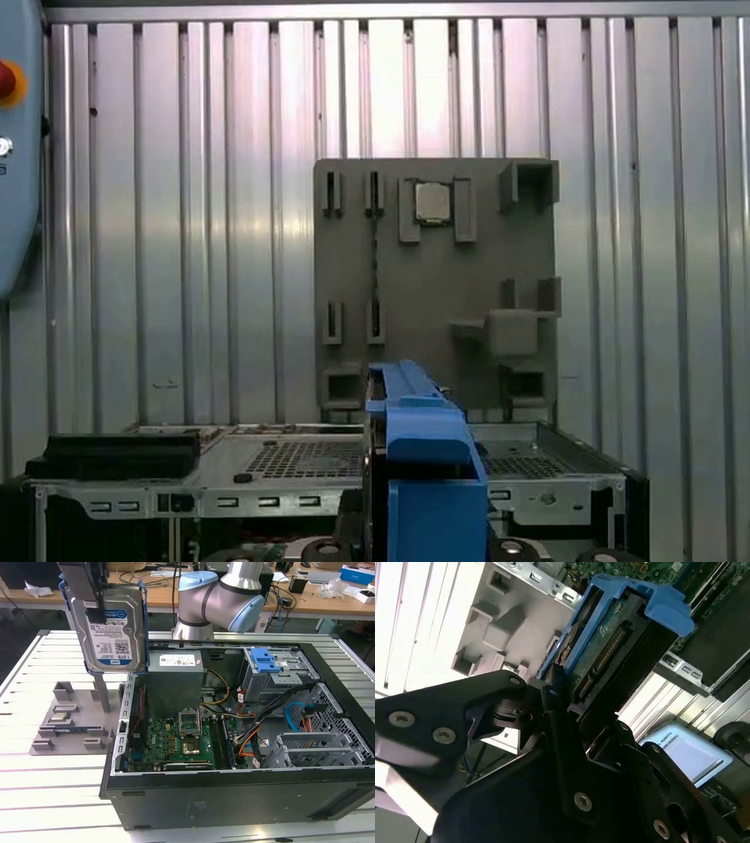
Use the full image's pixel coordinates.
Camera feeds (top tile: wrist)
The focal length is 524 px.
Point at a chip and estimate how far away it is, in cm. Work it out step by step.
Position in the image: (434, 203)
Edge pixels: (432, 183), (432, 224)
Size in pixels = 224 - 183 = 41 px
Real size: about 3.4 cm
Distance = focal length * real size / size in pixels = 524 * 3.4 / 41 = 43.5 cm
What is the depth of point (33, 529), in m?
0.281
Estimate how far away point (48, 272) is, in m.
0.455
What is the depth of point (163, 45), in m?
0.457
